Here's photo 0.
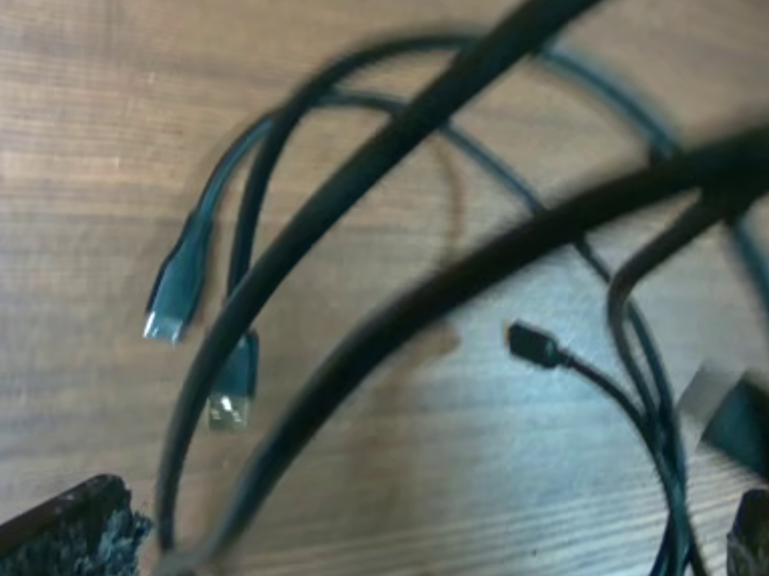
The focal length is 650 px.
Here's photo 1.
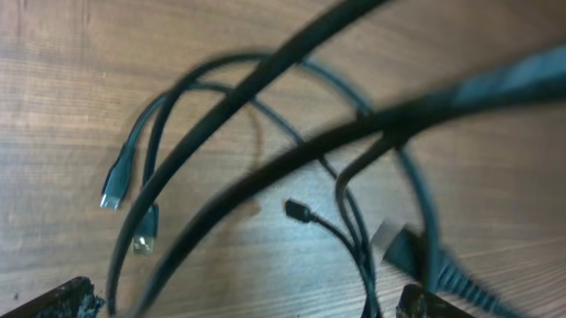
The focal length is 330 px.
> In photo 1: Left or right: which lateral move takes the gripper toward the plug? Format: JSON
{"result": "left"}
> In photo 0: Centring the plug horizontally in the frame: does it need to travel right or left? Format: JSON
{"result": "right"}
